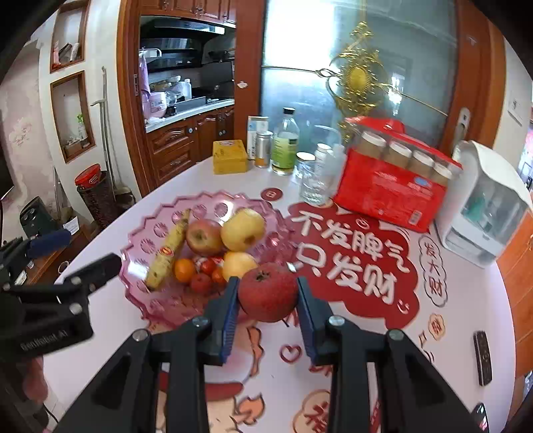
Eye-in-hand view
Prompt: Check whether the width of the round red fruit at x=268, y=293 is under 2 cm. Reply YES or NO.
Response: NO.

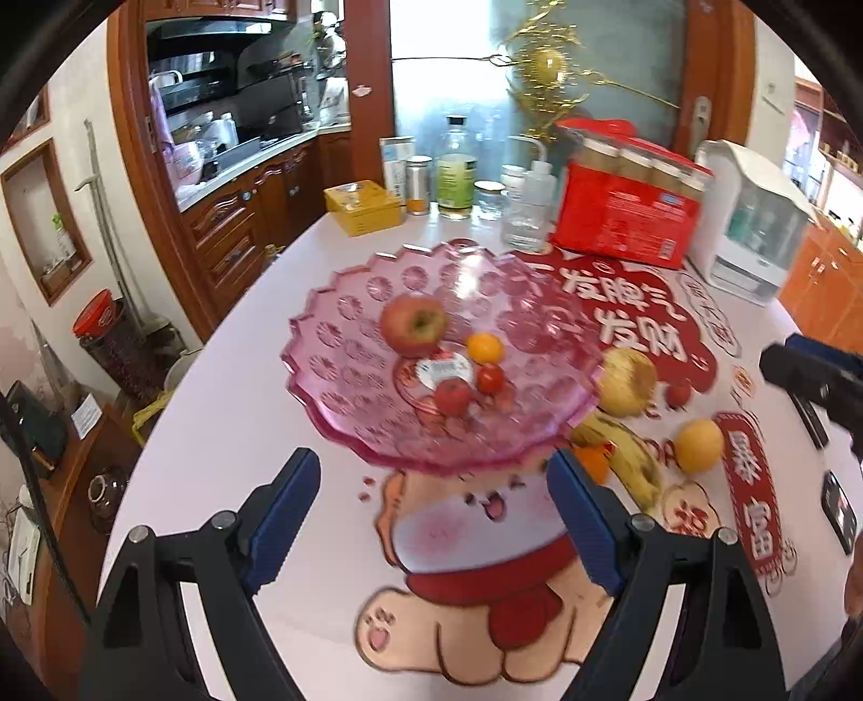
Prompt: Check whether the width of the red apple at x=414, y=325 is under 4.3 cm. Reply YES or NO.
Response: NO.

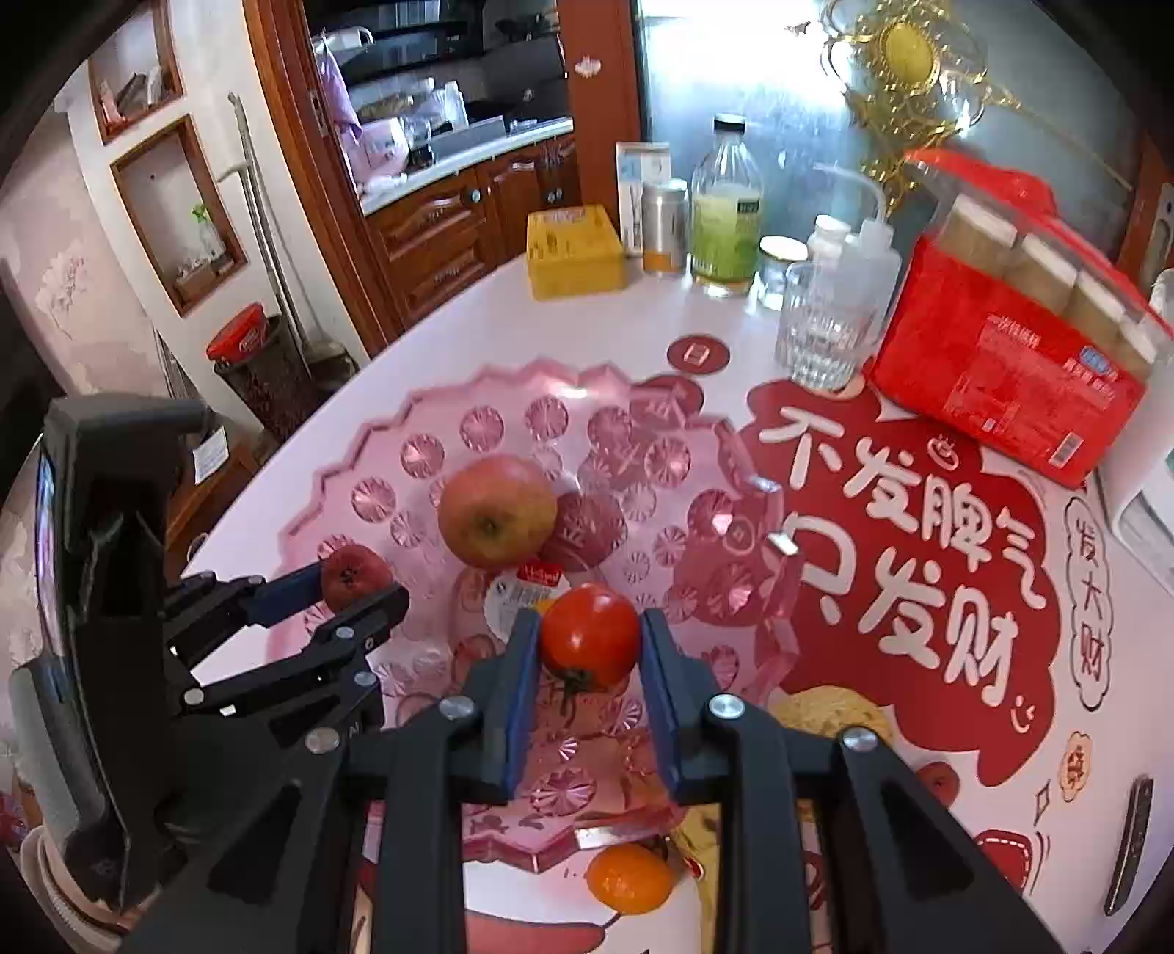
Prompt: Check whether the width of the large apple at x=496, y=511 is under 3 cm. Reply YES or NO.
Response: NO.

